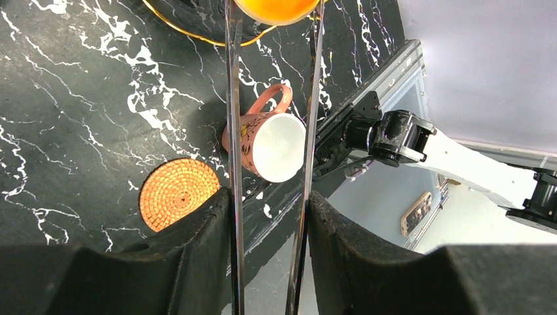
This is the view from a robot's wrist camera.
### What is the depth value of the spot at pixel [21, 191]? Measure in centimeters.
Roughly 28 cm

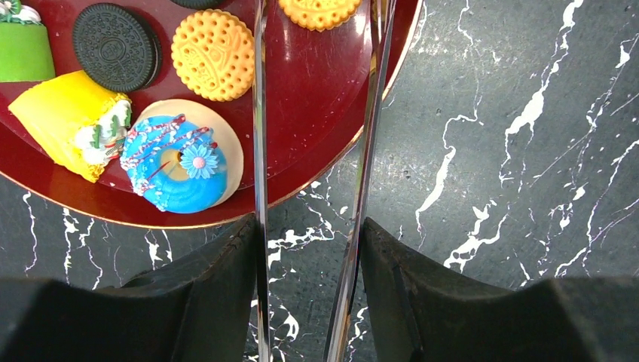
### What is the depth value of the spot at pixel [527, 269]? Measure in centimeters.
Roughly 24 cm

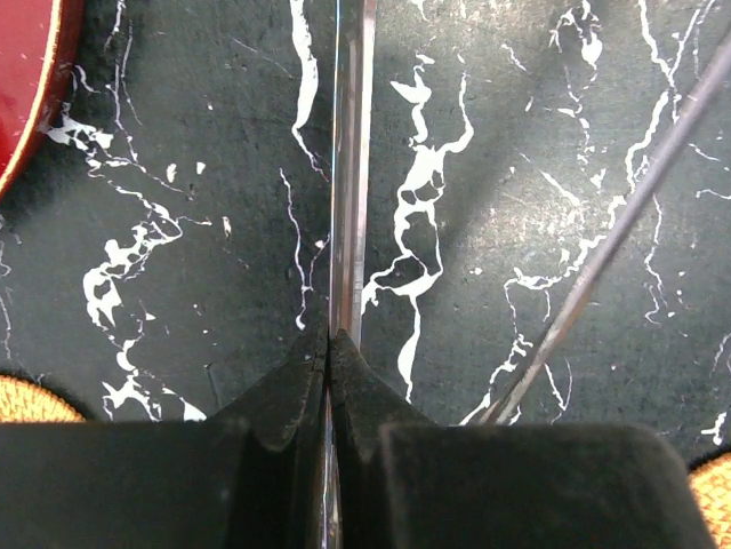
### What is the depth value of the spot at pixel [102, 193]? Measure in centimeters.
Roughly 19 cm

